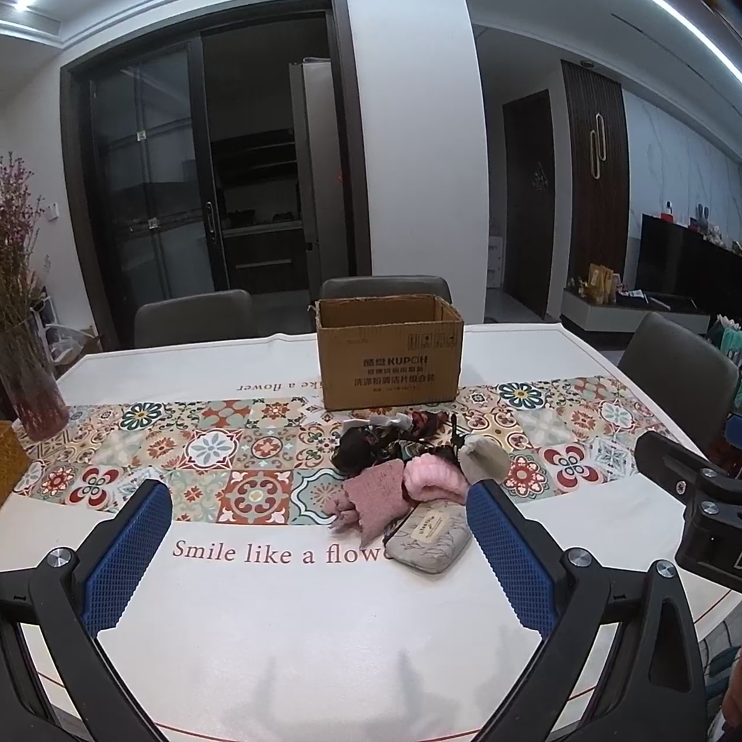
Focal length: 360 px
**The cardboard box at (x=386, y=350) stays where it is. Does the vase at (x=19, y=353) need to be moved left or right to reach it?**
right

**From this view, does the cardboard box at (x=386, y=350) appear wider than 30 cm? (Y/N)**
N

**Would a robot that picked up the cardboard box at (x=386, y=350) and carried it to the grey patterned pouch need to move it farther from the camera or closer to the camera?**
closer

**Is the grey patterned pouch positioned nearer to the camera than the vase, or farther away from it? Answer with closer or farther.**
closer

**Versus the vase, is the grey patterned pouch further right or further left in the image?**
right

